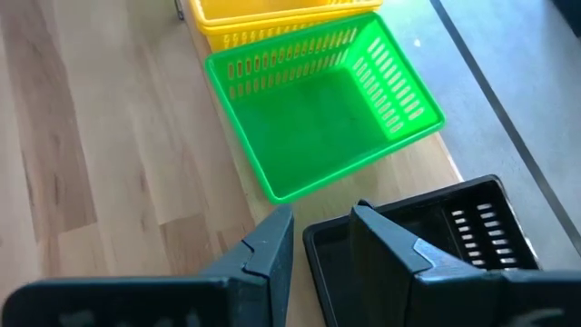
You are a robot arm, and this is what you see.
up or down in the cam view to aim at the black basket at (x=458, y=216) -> down
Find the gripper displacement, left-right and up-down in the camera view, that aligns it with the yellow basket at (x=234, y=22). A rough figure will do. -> left by 55 mm, up by 77 mm
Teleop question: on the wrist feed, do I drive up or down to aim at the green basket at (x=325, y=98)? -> up
